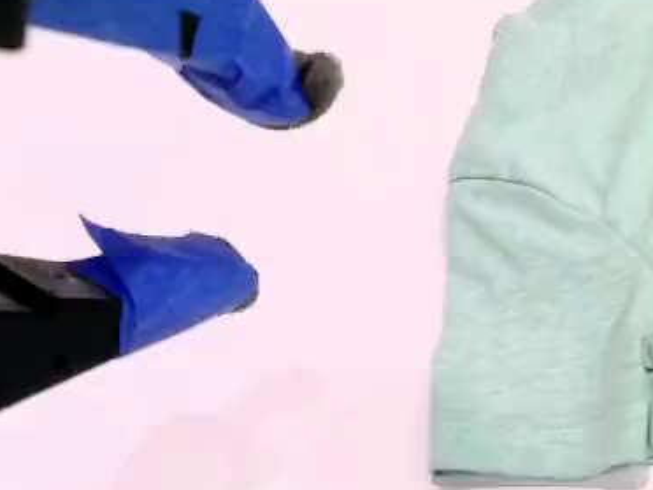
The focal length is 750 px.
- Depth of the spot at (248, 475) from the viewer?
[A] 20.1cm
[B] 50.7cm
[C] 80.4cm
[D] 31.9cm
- A
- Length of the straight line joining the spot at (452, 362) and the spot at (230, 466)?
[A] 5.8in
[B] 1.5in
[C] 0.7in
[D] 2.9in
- D
